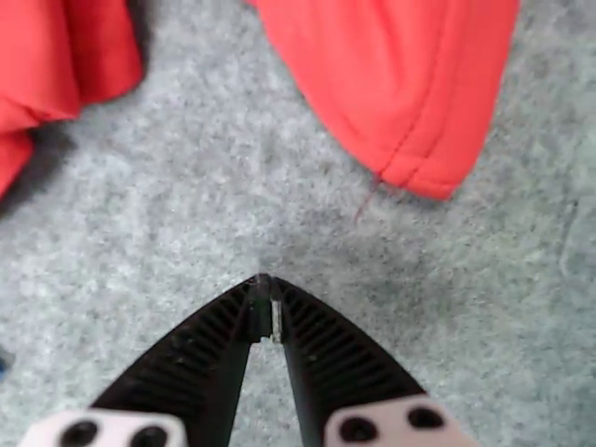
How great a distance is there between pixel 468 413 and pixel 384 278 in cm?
5.5

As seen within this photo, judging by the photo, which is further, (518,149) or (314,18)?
(518,149)

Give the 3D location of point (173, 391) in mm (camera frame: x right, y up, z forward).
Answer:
(-22, -34, 84)

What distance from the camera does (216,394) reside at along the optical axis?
0.085 m

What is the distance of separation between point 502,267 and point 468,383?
39 mm

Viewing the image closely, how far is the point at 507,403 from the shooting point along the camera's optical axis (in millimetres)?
134

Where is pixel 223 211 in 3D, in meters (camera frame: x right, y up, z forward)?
(-0.017, 0.002, 0.115)

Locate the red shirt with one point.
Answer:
(399, 85)

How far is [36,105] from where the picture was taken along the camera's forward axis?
8.7 cm

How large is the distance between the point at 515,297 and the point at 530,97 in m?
0.056

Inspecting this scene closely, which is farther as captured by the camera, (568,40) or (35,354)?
(35,354)

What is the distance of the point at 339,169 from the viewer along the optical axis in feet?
0.370

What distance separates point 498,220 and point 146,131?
9.7cm

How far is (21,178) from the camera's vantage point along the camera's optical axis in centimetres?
11.2

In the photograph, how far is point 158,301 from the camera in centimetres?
12.3

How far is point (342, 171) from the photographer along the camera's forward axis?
0.371 feet

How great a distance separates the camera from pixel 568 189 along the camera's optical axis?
0.114 m

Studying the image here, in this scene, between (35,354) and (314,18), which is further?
(35,354)
